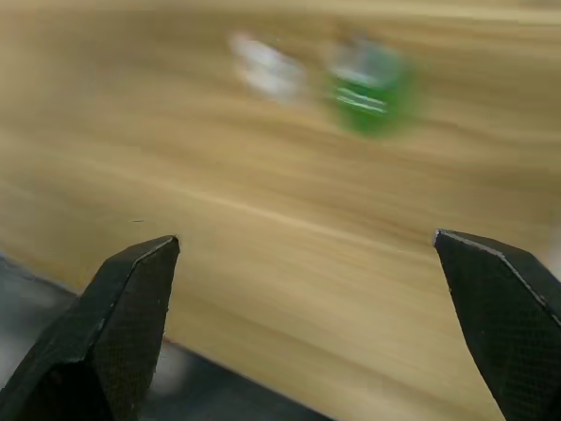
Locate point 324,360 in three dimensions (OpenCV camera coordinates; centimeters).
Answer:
(2.3, 7.9, 19.4)

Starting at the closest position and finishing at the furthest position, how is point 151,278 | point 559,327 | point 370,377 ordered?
point 559,327 < point 151,278 < point 370,377

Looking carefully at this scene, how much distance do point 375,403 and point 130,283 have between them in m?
0.155

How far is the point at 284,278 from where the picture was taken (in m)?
0.208

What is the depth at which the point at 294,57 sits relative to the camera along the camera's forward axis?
232mm

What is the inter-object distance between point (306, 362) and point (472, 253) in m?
0.137

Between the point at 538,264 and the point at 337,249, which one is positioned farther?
the point at 337,249

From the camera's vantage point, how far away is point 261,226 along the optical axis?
218 mm

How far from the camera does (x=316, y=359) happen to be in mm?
195

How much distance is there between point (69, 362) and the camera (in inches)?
2.19

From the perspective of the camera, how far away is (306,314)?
0.658ft

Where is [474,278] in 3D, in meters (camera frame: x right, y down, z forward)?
(0.044, 0.015, 0.083)

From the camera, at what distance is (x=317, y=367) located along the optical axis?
0.639 feet

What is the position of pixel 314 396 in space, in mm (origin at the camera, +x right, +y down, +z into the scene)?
(18, 98, 194)

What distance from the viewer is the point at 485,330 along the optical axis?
7.8 cm

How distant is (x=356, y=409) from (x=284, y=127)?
158 mm

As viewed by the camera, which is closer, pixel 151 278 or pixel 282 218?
pixel 151 278

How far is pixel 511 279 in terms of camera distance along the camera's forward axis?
70 millimetres

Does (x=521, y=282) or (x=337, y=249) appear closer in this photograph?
(x=521, y=282)

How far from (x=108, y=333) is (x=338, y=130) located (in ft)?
0.569

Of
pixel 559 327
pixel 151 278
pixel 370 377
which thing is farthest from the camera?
pixel 370 377

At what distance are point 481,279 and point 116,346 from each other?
2.94 inches

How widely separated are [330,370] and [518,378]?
136 millimetres
